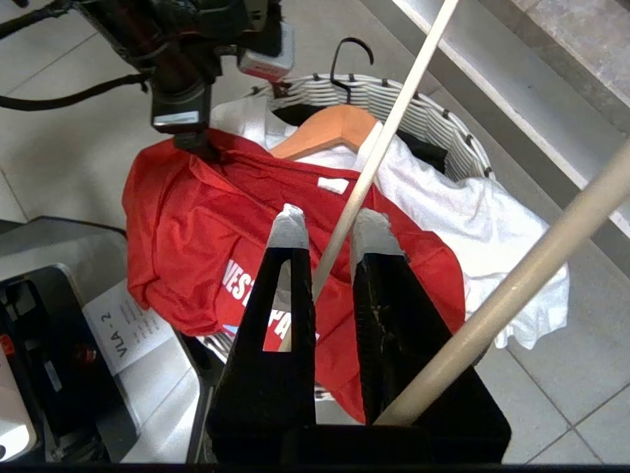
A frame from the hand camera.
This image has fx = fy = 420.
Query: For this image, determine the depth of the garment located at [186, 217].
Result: 434 mm
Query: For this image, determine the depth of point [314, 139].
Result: 480 mm
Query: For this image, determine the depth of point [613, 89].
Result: 524 mm
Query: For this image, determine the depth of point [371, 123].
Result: 474 mm
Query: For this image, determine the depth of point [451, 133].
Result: 473 mm
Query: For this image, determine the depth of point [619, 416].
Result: 675 mm
